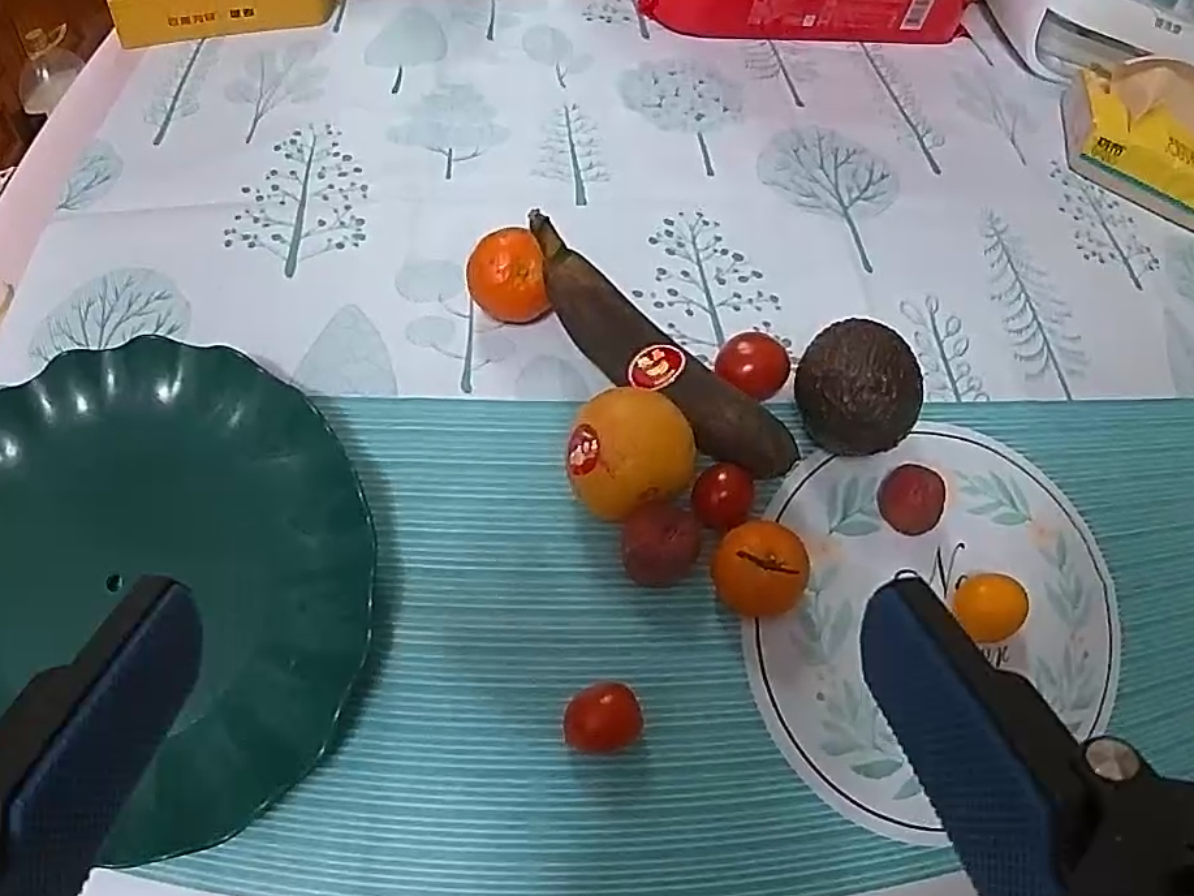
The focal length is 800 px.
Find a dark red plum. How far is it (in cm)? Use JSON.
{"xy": [662, 542], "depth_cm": 30.5}
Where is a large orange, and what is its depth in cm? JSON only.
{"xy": [629, 455], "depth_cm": 30.8}
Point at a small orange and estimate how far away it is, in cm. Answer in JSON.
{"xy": [509, 275], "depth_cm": 37.4}
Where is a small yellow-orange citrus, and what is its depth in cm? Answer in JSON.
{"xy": [991, 607], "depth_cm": 28.6}
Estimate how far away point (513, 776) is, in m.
0.275
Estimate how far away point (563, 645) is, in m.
0.306
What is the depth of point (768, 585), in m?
0.291
